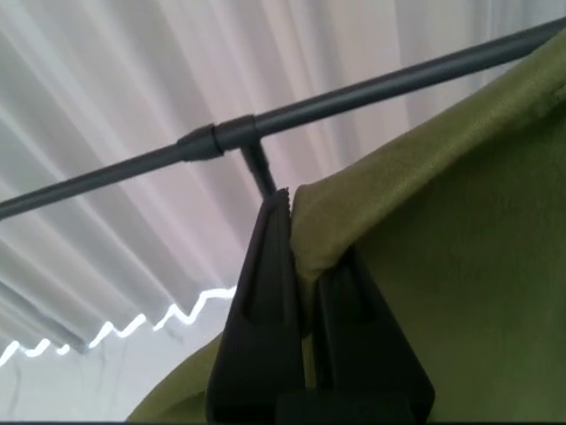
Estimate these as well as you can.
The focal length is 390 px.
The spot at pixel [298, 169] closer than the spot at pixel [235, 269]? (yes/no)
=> Yes
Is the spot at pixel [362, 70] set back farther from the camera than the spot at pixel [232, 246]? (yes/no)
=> No
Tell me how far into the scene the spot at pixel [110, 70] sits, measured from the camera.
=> 0.95 m
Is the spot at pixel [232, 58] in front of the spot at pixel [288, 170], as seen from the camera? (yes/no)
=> Yes
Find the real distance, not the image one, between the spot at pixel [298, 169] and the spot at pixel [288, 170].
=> 0.04 m
